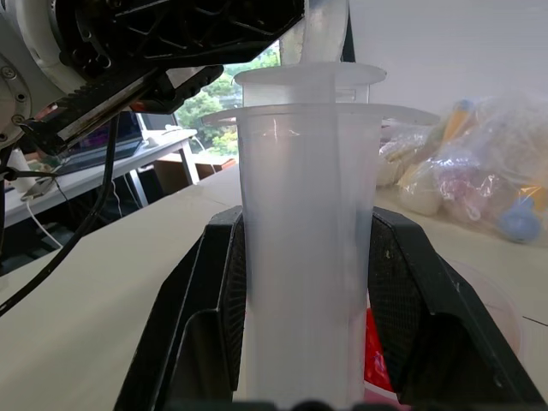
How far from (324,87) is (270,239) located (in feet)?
0.127

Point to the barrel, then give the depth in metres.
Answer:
[307, 240], 0.082 metres

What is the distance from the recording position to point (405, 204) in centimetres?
40.4

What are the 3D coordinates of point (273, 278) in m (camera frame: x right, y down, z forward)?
(0.001, 0.019, 0.086)

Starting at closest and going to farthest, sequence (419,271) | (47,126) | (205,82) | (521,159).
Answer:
(419,271), (47,126), (205,82), (521,159)

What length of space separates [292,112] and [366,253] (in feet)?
0.128

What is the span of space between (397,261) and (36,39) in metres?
0.152

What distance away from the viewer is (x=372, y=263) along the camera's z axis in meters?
0.085

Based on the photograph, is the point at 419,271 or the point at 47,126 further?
the point at 47,126

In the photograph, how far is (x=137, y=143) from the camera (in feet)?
3.318

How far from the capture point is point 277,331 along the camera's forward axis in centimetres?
9.1

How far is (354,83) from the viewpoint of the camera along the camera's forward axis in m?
0.083

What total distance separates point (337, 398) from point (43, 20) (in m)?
0.166

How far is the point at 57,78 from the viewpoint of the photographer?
140mm

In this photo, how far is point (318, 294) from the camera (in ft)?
0.282

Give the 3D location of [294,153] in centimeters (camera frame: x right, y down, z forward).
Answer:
(0.6, -1.2, 7.8)

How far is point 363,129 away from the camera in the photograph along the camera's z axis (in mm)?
77

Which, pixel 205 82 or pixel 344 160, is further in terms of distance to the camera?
pixel 205 82
